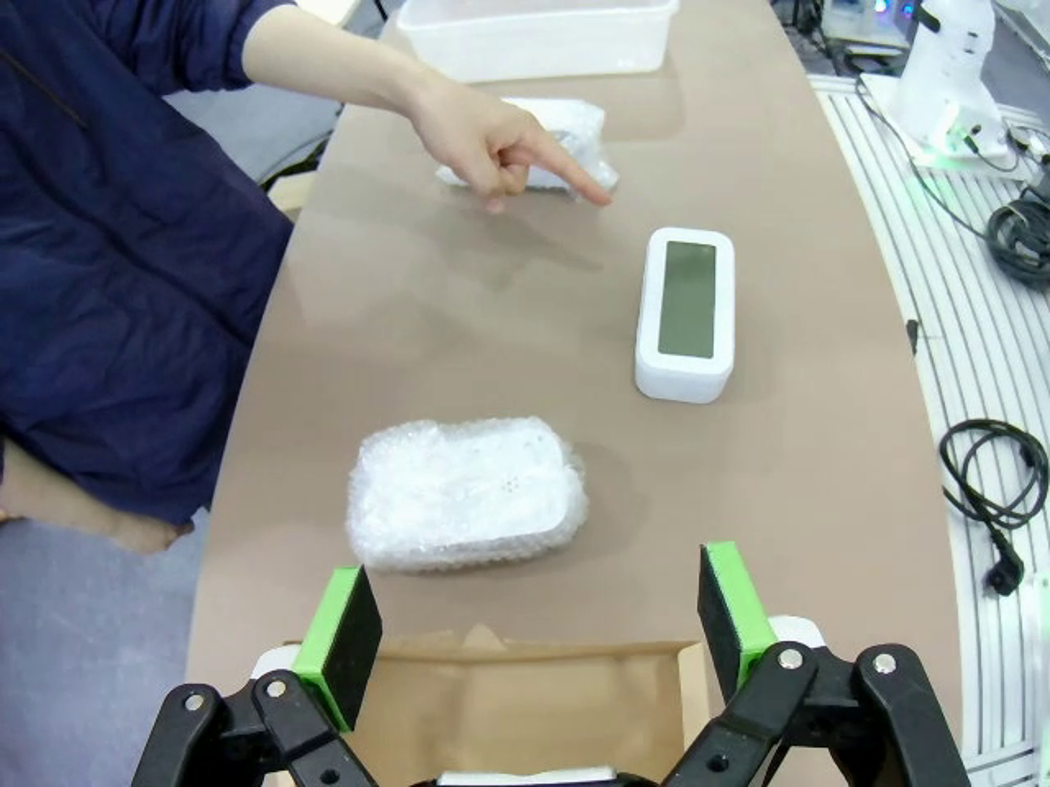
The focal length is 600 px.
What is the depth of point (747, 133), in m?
0.576
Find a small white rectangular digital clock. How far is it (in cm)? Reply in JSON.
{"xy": [686, 335], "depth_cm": 42.0}
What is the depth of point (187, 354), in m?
0.526
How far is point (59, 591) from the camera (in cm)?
147.6
